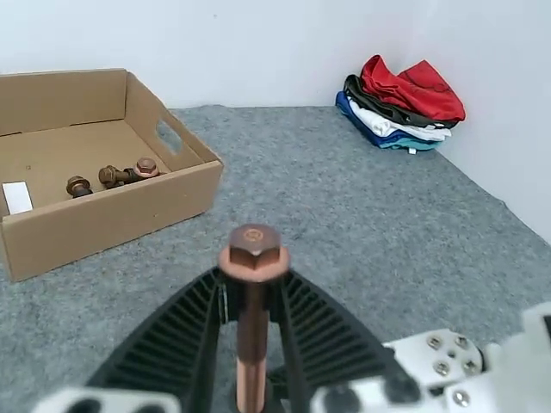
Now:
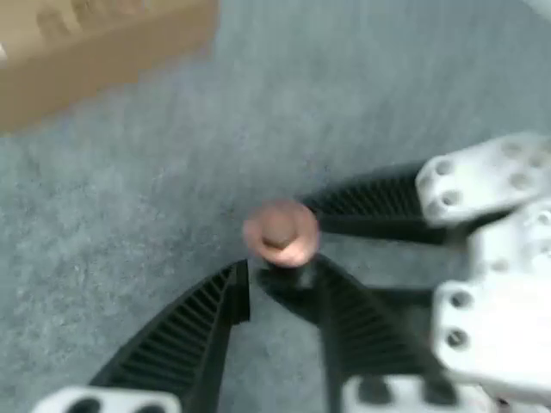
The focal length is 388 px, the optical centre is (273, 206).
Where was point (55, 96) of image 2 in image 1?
[69, 253]
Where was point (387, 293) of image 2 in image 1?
on the gripper
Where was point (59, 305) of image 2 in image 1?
out of view
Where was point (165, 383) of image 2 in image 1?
on the gripper
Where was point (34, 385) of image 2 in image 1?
out of view
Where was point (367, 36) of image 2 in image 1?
[336, 219]
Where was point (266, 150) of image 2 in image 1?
hidden
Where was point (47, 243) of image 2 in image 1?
[31, 392]
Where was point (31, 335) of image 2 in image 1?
out of view
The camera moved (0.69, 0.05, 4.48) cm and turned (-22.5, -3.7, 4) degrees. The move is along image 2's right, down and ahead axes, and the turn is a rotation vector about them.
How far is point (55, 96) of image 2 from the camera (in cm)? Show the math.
Same point in image 1: (69, 253)
Lens distortion: small
Without the rotation = (69, 253) rotated by (22.5, 3.7, -4) degrees = (94, 112)
Disparity in x = 94 − 55 = 39 px
Pixels from centre = 94 − 273 = -179 px
Depth = (focal length × move right − pixels from centre × move ahead) / disparity = (388 × 0.69 − (-179) × 4.48) / 39 = (267.72 − (-801.92)) / 39 = 1069.64 / 39 = 27.4 cm
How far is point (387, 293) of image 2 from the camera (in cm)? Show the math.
Same point in image 1: it moves with the camera, so can't triangulate
Depth ≈ 11.7 cm
